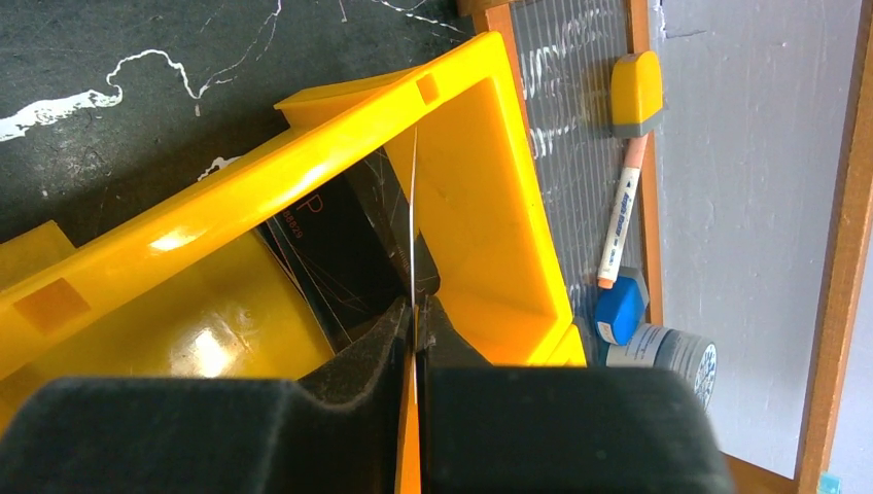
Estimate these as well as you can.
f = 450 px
> Say how far the tool tip is from the yellow bin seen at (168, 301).
a. 80 millimeters
b. 52 millimeters
a.
